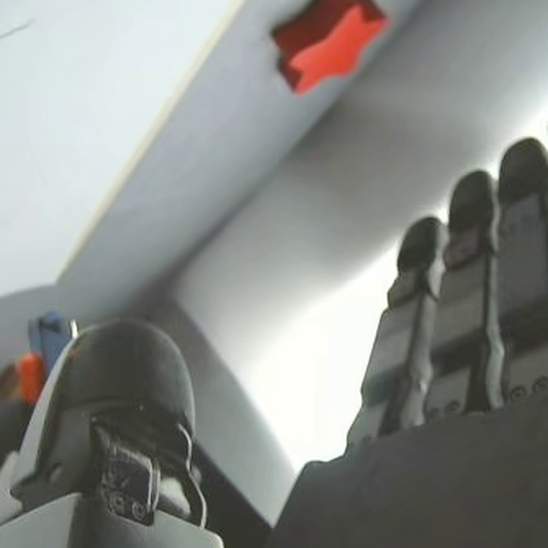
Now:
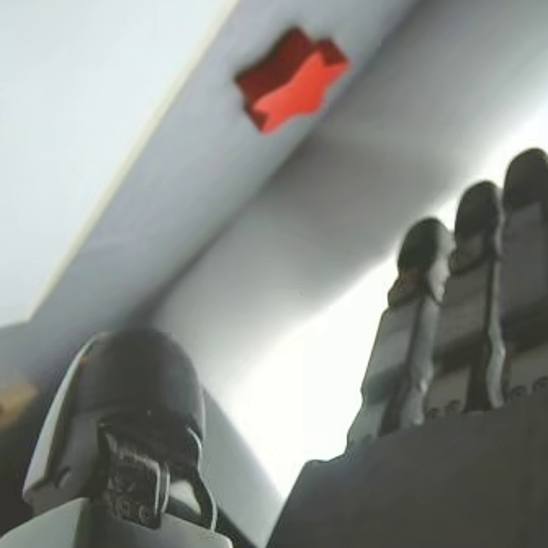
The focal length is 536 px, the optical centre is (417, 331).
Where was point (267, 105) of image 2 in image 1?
[302, 62]
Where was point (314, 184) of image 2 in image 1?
[342, 152]
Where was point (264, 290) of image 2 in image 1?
[286, 262]
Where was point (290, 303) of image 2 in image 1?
[313, 276]
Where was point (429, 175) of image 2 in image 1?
[458, 146]
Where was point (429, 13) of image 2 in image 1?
out of view
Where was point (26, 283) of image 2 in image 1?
[54, 244]
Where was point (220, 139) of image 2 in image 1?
[251, 100]
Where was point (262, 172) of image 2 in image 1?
[289, 139]
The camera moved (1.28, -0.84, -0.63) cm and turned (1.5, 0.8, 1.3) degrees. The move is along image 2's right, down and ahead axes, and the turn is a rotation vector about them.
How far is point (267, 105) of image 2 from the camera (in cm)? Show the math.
Same point in image 1: (302, 62)
Lens distortion: small
With the camera's turn undone = (302, 62) rotated by (-1.5, -0.8, -1.3) degrees = (290, 81)
Shift in y = 81 - 105 = -24 px
Pixels from centre = 81 - 331 = -250 px
Depth = (focal length * move down - pixels from centre * move ahead) / shift = (536 * (-0.84) - (-250) * (-0.63)) / (-24) = (-450.24 - 157.5) / (-24) = -607.74 / (-24) = 25.3 cm
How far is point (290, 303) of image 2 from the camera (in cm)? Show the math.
Same point in image 1: (313, 276)
Lens distortion: small
With the camera's turn undone = (313, 276) rotated by (-1.5, -0.8, -1.3) degrees = (304, 292)
Shift in x = 304 - 290 = 14 px
Pixels from centre = 304 - 417 = -113 px
Depth = (focal length * move right - pixels from centre * move ahead) / shift = (536 * 1.28 - (-113) * (-0.63)) / 14 = (686.08 - 71.19) / 14 = 614.89 / 14 = 43.9 cm
